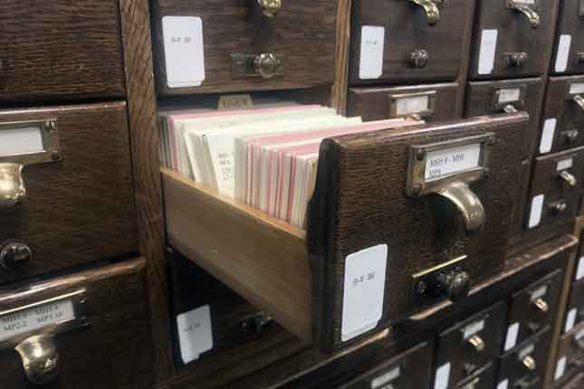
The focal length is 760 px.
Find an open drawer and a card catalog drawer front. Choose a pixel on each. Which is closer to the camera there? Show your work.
Open drawer: at (366, 227), depth ≈ 50.3 cm
Card catalog drawer front: at (404, 102), depth ≈ 81.6 cm
Comparison: 50.3 < 81.6
Answer: open drawer
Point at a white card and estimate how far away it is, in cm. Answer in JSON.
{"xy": [363, 290], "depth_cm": 51.9}
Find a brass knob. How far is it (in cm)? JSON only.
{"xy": [39, 358], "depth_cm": 58.4}
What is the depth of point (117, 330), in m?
0.65
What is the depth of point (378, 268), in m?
0.52
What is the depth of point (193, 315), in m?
0.71
